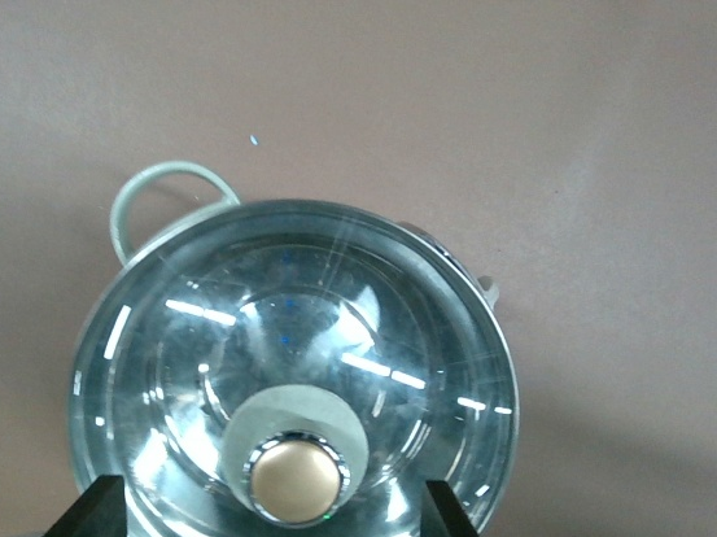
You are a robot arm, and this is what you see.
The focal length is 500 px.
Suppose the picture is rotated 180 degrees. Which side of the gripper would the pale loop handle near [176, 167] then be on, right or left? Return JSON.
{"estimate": "right"}

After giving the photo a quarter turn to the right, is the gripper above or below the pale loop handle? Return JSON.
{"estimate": "below"}

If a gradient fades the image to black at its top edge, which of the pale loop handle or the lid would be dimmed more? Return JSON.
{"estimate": "the pale loop handle"}

